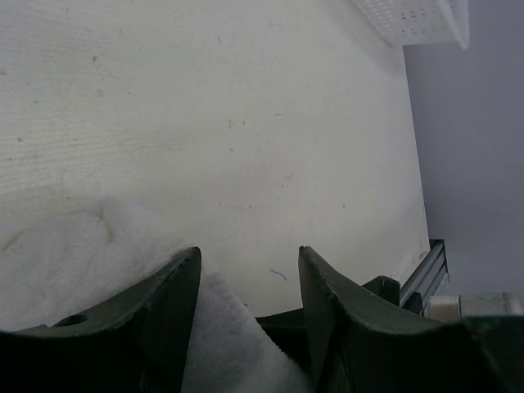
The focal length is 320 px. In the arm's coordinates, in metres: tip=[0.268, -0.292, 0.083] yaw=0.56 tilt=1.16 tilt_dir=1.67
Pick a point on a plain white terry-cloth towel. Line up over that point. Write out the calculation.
Plain white terry-cloth towel: at (68, 264)
Spot straight below the gripper: (165, 247)
Error right in the image: about -0.059 m
Error up in the image: about -0.007 m
Image right, in the arm's axes = (cos(yaw), sin(yaw)) = (cos(0.56), sin(0.56)) = (0.847, 0.531)
Image up, in the arm's axes = (-sin(yaw), cos(yaw)) = (-0.531, 0.847)
Move = error right * image right + error up * image up = -0.059 * (0.847, 0.531) + (-0.007) * (-0.531, 0.847) = (-0.046, -0.037) m
Goal = tip + move = (0.268, -0.292) + (-0.046, -0.037) = (0.222, -0.329) m
Length of the move = sqrt((-0.046)^2 + (-0.037)^2) = 0.059 m
Lined up before moving (within 0.02 m)? 0.059 >= 0.02, so no
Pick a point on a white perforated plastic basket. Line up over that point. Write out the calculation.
White perforated plastic basket: at (406, 22)
Spot straight below the gripper: (165, 247)
Error right in the image: about 0.316 m
Error up in the image: about 0.297 m
Image right, in the arm's axes = (cos(yaw), sin(yaw)) = (cos(0.56), sin(0.56)) = (0.847, 0.531)
Image up, in the arm's axes = (-sin(yaw), cos(yaw)) = (-0.531, 0.847)
Move = error right * image right + error up * image up = 0.316 * (0.847, 0.531) + 0.297 * (-0.531, 0.847) = (0.110, 0.419) m
Goal = tip + move = (0.268, -0.292) + (0.110, 0.419) = (0.378, 0.127) m
Length of the move = sqrt(0.110^2 + 0.419^2) = 0.433 m
Lined up before moving (within 0.02 m)? 0.433 >= 0.02, so no
